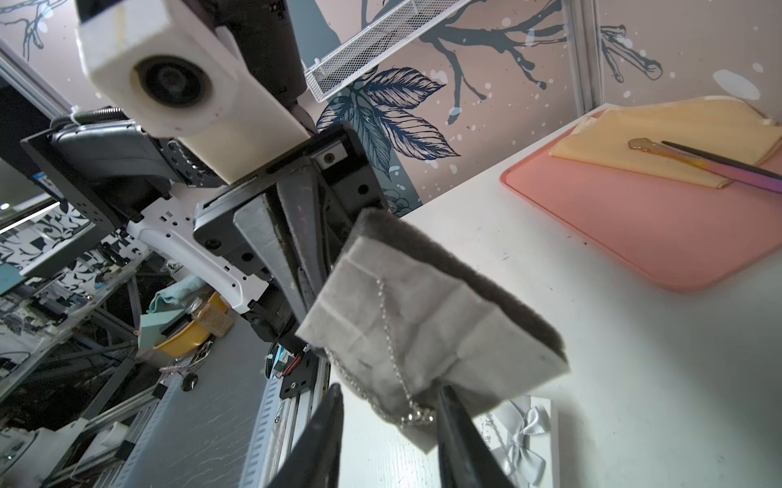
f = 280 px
1. The pink tray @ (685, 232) - right of the hand or not? Yes or no?
yes
2. Give me the depth of the pink tray. Roughly is fine.
I'd estimate 33 centimetres.
